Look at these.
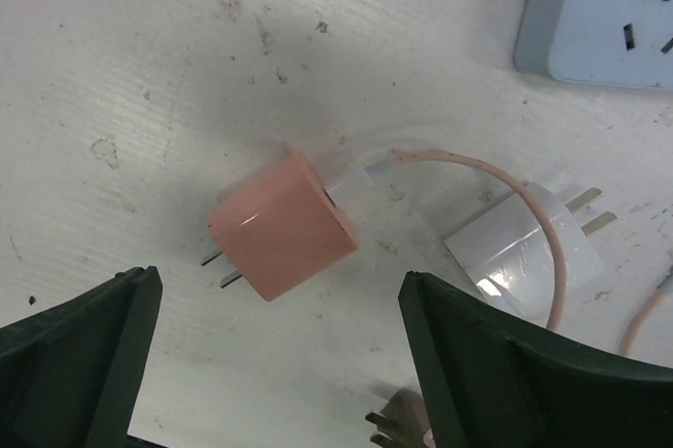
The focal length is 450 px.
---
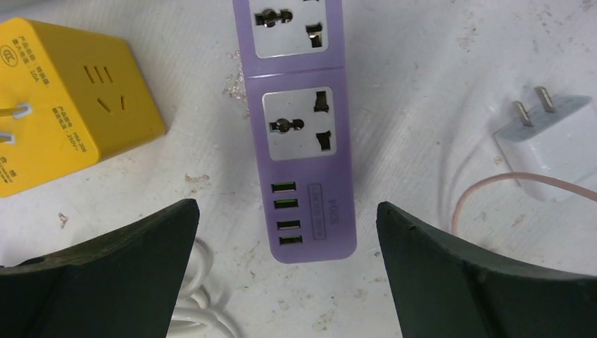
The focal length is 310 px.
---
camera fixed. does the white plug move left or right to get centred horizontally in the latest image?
Left

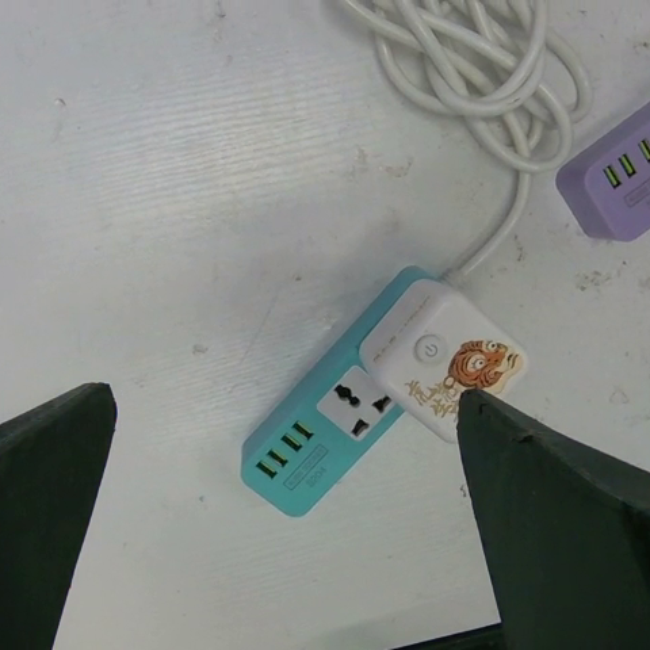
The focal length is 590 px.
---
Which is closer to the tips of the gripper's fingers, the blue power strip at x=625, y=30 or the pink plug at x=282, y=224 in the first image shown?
The pink plug

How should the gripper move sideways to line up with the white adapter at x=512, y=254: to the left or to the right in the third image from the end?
Right

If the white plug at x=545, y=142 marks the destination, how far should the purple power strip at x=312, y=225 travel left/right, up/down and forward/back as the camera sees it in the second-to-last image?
11.9 centimetres right, 4.4 centimetres up and 1.2 centimetres back

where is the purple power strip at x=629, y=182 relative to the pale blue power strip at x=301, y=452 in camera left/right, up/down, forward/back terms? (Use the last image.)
17.4 centimetres right, 14.9 centimetres up and 2.8 centimetres back

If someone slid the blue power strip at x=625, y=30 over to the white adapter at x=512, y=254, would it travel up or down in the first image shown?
Down

